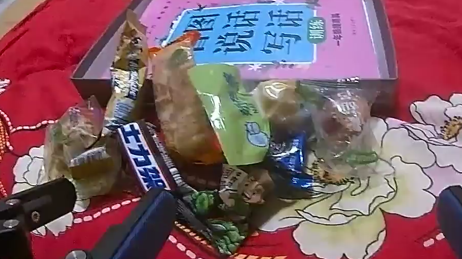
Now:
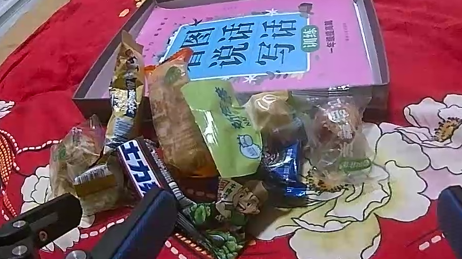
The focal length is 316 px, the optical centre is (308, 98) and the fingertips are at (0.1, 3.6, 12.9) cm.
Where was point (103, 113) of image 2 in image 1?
[102, 94]
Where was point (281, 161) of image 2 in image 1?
[287, 151]
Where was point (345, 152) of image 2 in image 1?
[353, 145]
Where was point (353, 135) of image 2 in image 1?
[362, 128]
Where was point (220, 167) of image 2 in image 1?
[227, 154]
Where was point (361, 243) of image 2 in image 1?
[366, 237]
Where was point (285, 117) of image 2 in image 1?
[293, 106]
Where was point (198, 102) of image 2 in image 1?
[206, 86]
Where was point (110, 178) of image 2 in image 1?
[108, 161]
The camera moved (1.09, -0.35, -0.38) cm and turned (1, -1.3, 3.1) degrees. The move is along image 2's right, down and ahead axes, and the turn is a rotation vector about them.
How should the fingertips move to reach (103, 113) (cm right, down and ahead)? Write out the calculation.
Same point in image 1: (102, 94)
Lens distortion: too large to triangulate
Estimated depth ~ 26.2 cm
Right of the camera ~ -20.0 cm
Down from the camera ~ 1.4 cm
From the fingertips = (right, down, depth) - fingertips = (-20.0, 1.4, 26.2) - (0.1, 3.6, 12.9) = (-20.1, -2.2, 13.3) cm
Between the fingers? no
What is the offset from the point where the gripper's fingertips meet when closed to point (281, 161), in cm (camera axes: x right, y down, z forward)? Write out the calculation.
Same point in image 1: (287, 151)
Lens distortion: small
Corrected for the turn = (287, 151) rotated by (-1, 1.3, -3.1) degrees = (297, 157)
Disparity in x = 297 - 281 = 16 px
Pixels from centre = 297 - 308 = -11 px
Depth = (focal length * move right - pixels from centre * move ahead) / disparity = (316 * 1.09 - (-11) * (-0.38)) / 16 = (344.44 - 4.18) / 16 = 340.26 / 16 = 21.3 cm
Right of the camera = (x - centre x) * depth / focal length = (281 - 308) * 21.3 / 316 = -1.8 cm
Down from the camera = (y - centre y) * depth / focal length = (161 - 98) * 21.3 / 316 = 4.2 cm
From the fingertips = (right, down, depth) - fingertips = (-1.8, 4.2, 21.3) - (0.1, 3.6, 12.9) = (-1.9, 0.6, 8.4) cm
Between the fingers? no
